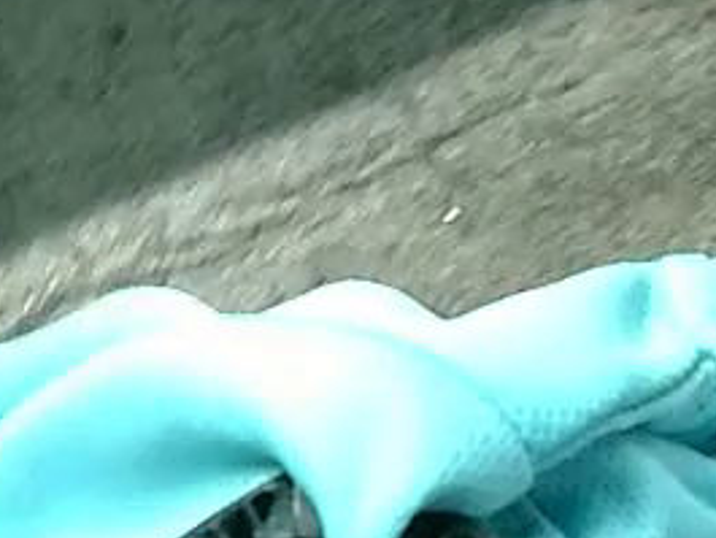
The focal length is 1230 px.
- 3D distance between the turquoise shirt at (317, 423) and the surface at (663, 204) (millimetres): 166
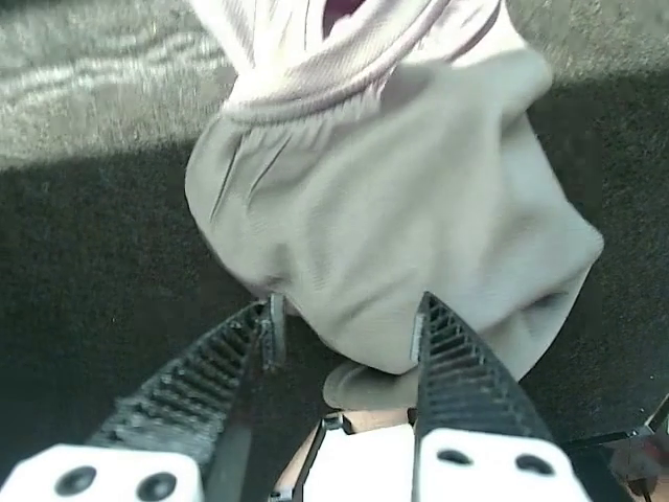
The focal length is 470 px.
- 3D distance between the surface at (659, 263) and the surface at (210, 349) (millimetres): 231
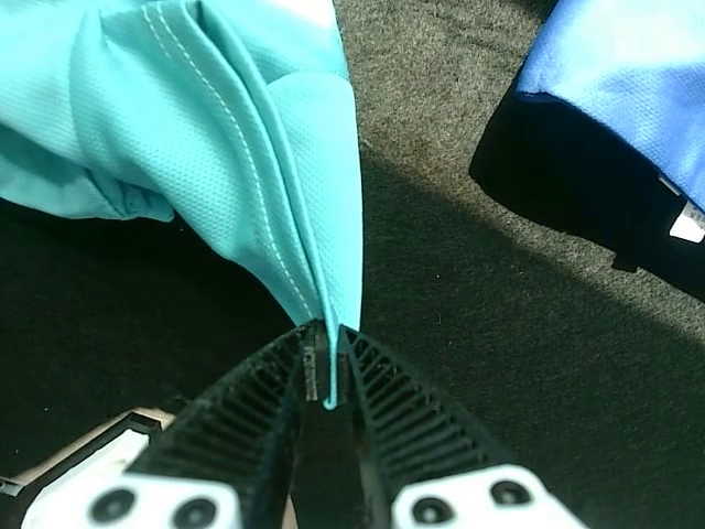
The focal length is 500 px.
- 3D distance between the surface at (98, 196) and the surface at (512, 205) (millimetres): 170
